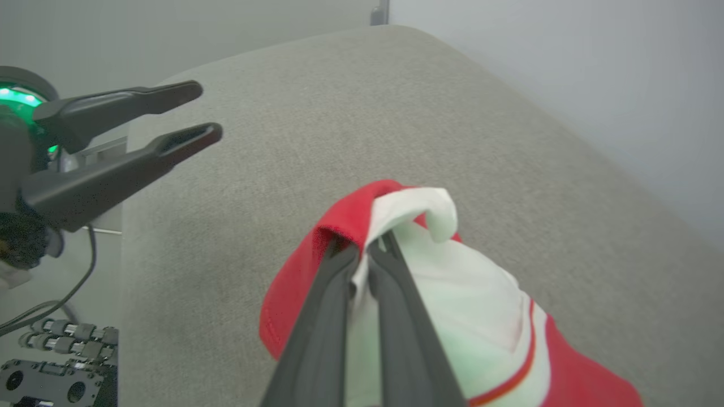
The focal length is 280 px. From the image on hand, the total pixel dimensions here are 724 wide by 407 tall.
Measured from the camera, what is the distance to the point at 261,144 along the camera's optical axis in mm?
303

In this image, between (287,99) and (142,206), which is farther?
(287,99)

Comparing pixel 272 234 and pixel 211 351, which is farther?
pixel 272 234

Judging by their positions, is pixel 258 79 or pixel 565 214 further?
pixel 258 79

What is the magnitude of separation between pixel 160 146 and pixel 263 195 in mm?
133

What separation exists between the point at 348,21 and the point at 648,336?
3.204 feet

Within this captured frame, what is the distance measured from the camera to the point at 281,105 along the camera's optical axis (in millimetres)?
345

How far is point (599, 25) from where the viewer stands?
394 mm

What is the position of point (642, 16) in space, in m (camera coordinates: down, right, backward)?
(-0.246, 0.378, -0.344)

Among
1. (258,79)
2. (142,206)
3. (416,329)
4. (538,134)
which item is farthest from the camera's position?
(258,79)

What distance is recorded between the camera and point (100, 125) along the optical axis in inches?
5.98

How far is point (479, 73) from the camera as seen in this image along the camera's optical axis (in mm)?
410

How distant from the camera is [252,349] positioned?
0.190 m

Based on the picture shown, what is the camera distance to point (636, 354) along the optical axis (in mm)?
174

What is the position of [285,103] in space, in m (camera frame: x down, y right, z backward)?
(-0.121, -0.094, -0.346)

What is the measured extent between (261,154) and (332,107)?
105 millimetres

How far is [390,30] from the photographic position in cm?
50.3

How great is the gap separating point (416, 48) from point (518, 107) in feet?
0.643

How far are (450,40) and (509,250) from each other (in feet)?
2.093

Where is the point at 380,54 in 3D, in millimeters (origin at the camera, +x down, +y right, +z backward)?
(-228, 31, -431)

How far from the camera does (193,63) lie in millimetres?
745

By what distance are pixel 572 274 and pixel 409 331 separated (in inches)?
8.47

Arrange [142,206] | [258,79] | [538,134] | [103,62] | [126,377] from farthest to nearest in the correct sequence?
1. [103,62]
2. [258,79]
3. [538,134]
4. [142,206]
5. [126,377]
